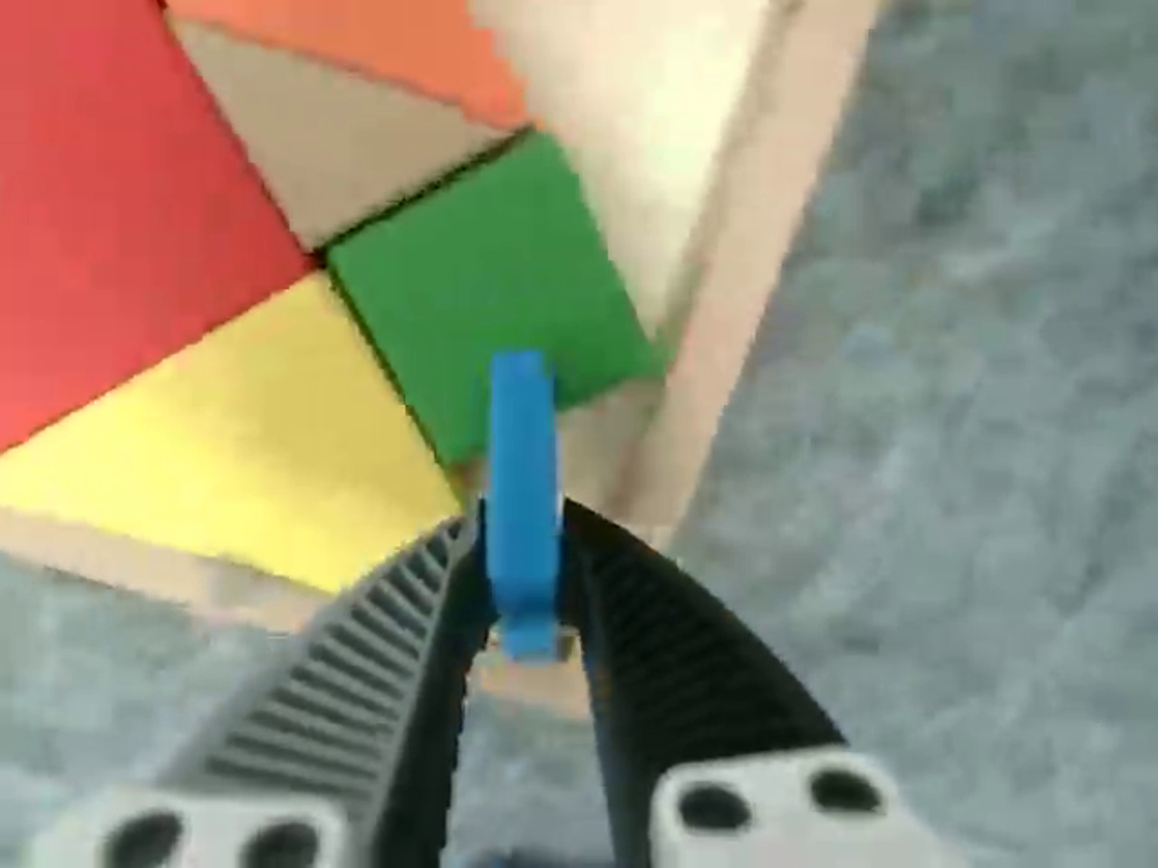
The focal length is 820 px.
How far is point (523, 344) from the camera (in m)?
0.12
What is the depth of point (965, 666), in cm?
14.0
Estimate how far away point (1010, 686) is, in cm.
14.1
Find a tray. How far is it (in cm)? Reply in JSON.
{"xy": [775, 203], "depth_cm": 11.2}
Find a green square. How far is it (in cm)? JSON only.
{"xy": [500, 273], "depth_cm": 11.4}
